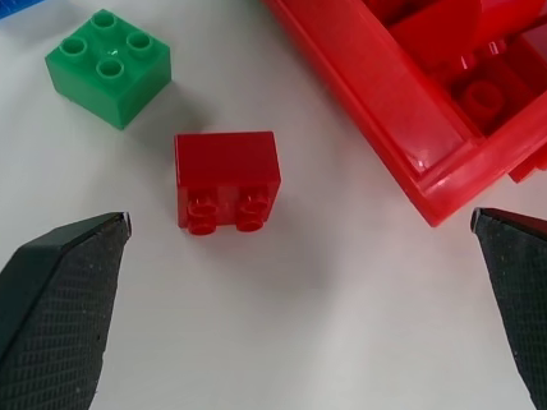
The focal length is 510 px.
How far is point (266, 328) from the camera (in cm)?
16.2
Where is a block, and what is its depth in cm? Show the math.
Location: (110, 65)
Opposite edges: (84, 108), (134, 26)
Span in the image = √((134 − 84)² + (108 − 26)²) = 96 px
Real span ≈ 3.6 cm
Depth = focal length × real span / span in the image = 510 × 3.6 / 96 = 19.1 cm
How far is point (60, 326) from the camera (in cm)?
7.1
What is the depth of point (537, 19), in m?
0.182
